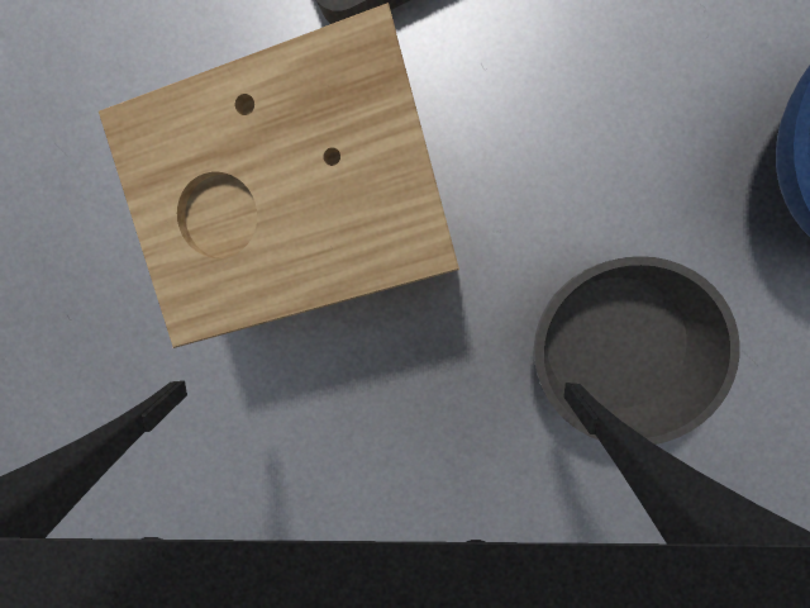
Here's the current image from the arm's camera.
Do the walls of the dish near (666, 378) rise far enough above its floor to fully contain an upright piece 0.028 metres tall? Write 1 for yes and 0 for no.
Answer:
0
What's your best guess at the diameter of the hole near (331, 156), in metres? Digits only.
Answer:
0.005
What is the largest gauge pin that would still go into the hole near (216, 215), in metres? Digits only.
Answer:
0.026
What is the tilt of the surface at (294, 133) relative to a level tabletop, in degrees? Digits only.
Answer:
0
